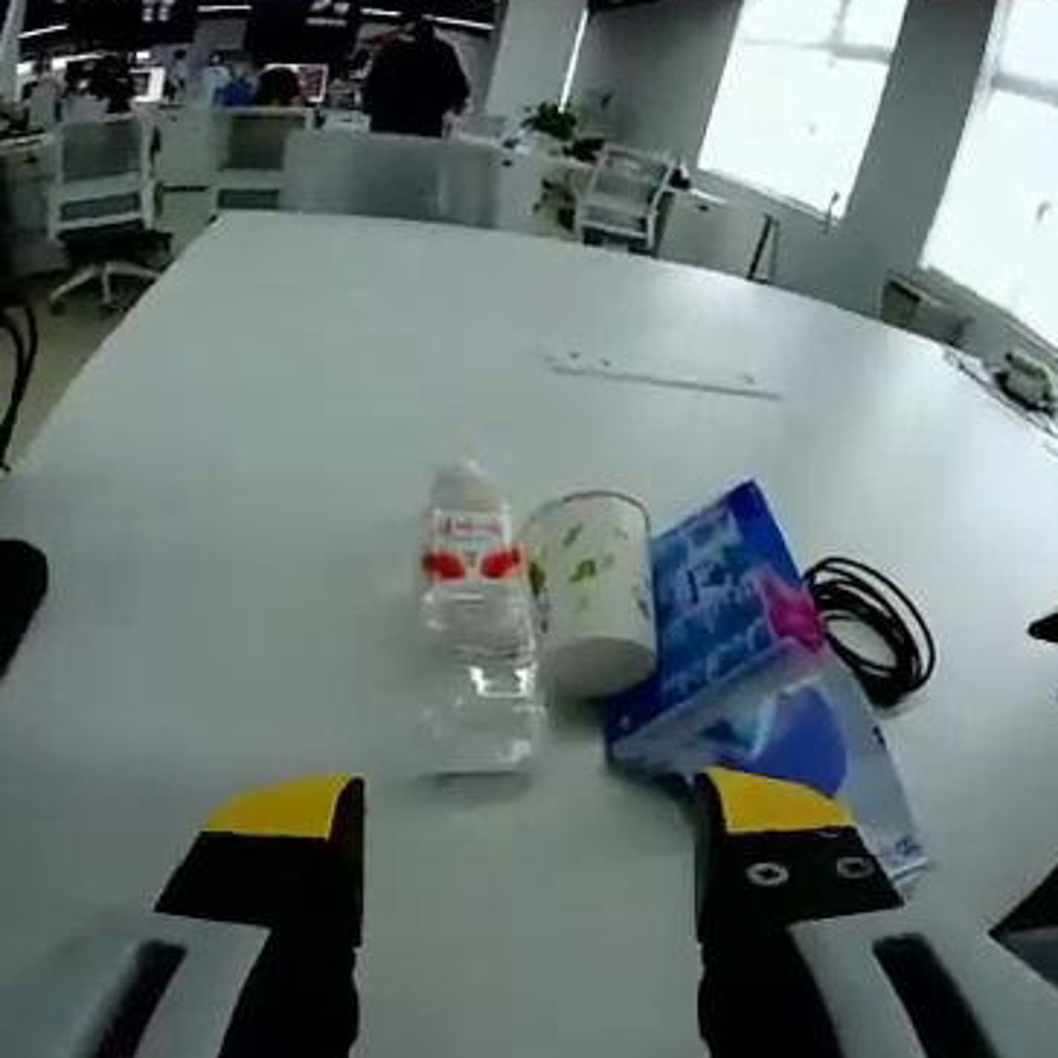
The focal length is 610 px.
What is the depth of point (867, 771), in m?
0.258
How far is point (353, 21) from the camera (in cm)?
237.7
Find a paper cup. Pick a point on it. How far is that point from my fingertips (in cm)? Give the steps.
Where the fingertips would meet: pixel (518, 749), depth ≈ 12.4 cm
Paper cup: pixel (585, 539), depth ≈ 27.7 cm
Ahead = object depth - fingertip depth = 27.7 - 12.4 = 15.3 cm
Right of the fingertips ≈ 2.8 cm
Down from the fingertips ≈ -3.9 cm
Straight-line distance = sqrt(ahead^2 + right^2 + down^2) = sqrt(15.3^2 + 2.8^2 + (-3.9)^2) = 16.0 cm
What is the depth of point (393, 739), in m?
0.244
